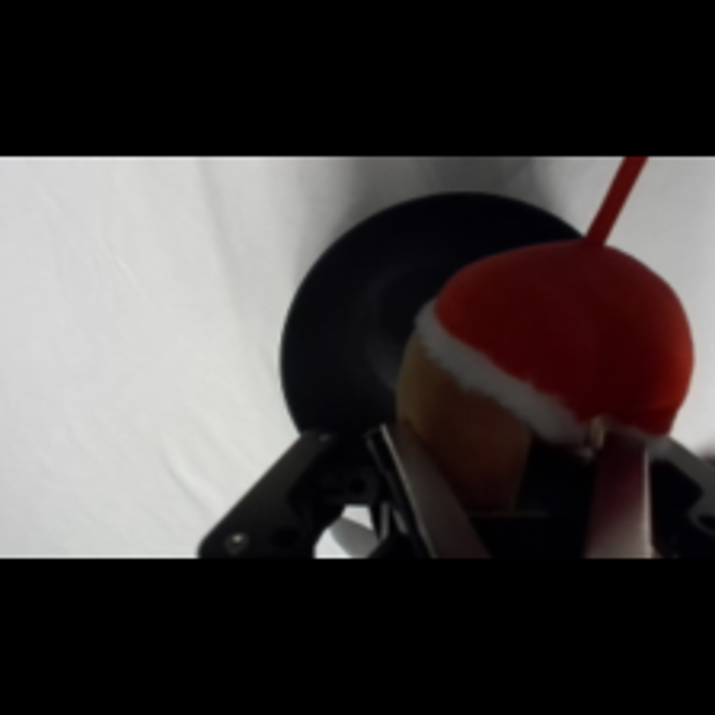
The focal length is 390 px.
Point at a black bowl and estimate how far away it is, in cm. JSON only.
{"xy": [349, 330], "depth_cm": 24.3}
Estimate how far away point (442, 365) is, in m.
0.117
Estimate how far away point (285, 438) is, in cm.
29.2
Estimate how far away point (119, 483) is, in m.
0.324
